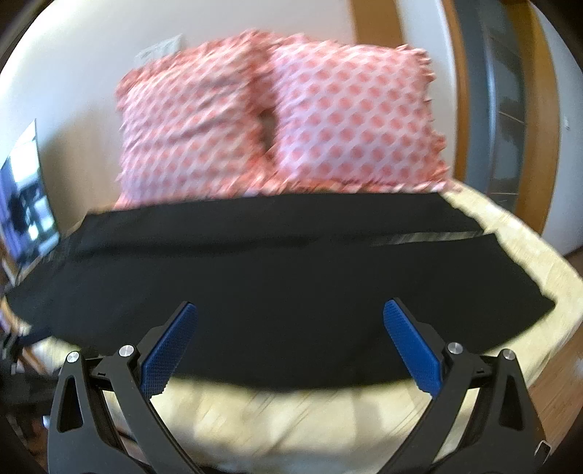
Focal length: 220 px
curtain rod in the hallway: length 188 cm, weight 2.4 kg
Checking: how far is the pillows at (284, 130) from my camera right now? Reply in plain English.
Roughly 482 millimeters from the viewpoint.
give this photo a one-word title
bedroom
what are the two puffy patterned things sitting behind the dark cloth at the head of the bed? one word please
pillows
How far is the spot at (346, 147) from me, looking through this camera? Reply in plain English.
I'd say 427 millimeters.
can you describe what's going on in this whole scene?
a gripper with two blue-tipped fingers is reaching toward a bed. a dark blanket is spread across a pale patterned cover, with two pink and white pillows propped up at the far end. there's a plain wall behind the bed and what looks like a wooden-framed mirror or opening on the right.
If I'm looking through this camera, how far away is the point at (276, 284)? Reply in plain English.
It's 221 millimeters away.
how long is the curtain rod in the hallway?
188 cm
